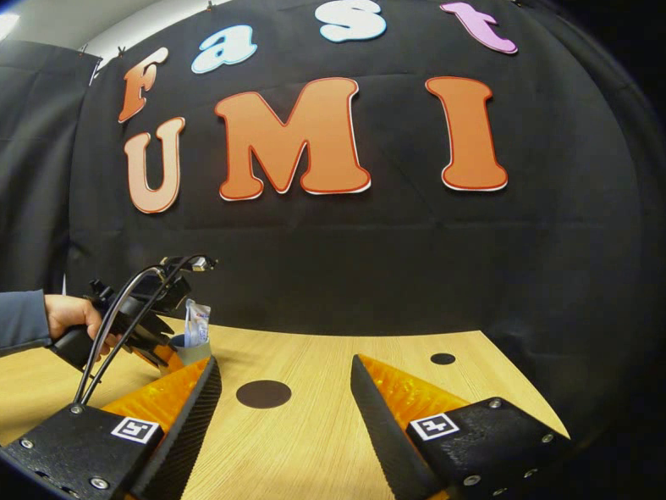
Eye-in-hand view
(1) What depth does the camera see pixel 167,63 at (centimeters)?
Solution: 58.2
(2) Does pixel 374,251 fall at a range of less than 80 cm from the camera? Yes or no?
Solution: yes
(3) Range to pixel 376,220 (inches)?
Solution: 22.1
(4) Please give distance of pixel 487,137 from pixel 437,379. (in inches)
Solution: 21.3
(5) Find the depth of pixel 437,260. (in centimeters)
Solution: 55.6
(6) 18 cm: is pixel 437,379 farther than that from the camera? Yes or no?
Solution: yes
